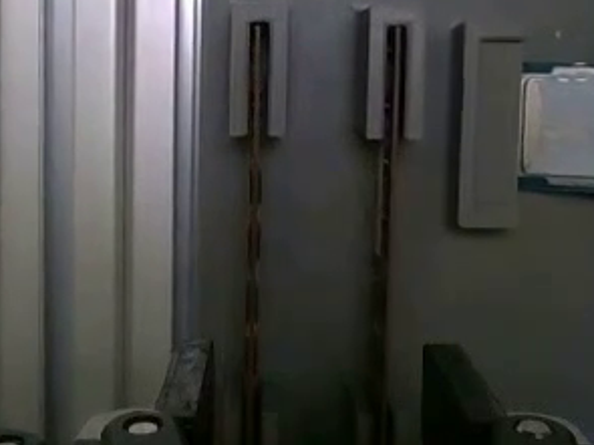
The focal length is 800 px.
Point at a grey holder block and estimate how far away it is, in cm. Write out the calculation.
Position in the image: (492, 61)
Endpoints: (490, 37), (490, 228)
Size in pixels = 228 - 37 = 191 px
Physical size ≈ 5.3 cm
Distance = focal length × physical size / size in pixels = 800 × 5.3 / 191 = 22.2 cm
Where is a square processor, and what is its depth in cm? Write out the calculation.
Position in the image: (580, 109)
Endpoints: (581, 191), (585, 64)
Size in pixels = √((585 - 581)² + (191 - 64)²) = 127 px
Physical size ≈ 3.6 cm
Distance = focal length × physical size / size in pixels = 800 × 3.6 / 127 = 22.7 cm
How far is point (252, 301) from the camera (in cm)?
22.9
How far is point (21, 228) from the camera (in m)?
0.23
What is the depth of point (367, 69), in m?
0.22
